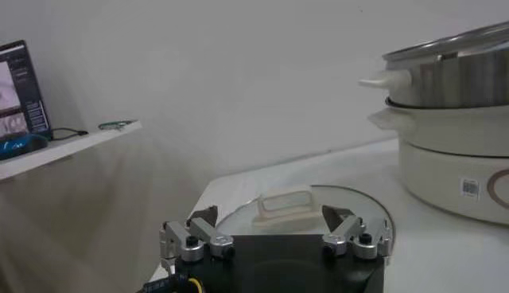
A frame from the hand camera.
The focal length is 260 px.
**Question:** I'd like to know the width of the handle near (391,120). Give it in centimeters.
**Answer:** 2.9

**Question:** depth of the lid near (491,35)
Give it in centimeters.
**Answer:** 25.1

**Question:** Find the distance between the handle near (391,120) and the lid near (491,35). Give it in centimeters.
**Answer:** 14.4

